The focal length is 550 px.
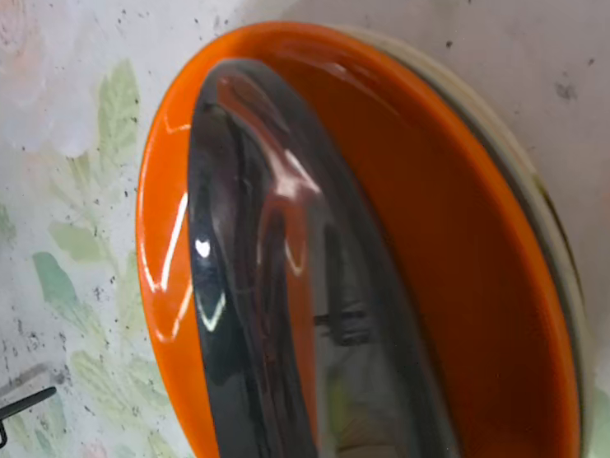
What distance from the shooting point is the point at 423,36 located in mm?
143

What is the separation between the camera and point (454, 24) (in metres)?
0.136

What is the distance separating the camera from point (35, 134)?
308 mm

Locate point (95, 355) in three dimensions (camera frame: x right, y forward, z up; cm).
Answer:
(-10.1, 31.9, -6.0)

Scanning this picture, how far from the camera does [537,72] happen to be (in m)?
0.123

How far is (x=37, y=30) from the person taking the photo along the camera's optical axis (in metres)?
0.284

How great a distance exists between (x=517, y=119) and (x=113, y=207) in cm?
19.7

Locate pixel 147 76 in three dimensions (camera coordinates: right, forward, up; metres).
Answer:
(-0.058, 0.234, 0.056)

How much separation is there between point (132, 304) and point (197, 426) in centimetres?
10.2

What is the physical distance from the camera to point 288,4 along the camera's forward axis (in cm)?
17.4

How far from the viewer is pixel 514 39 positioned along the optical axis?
125 millimetres

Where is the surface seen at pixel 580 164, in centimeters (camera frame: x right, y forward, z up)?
(6.6, 12.0, 1.4)

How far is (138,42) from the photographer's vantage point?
0.763 feet

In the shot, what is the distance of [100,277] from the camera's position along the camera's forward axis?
0.297 m
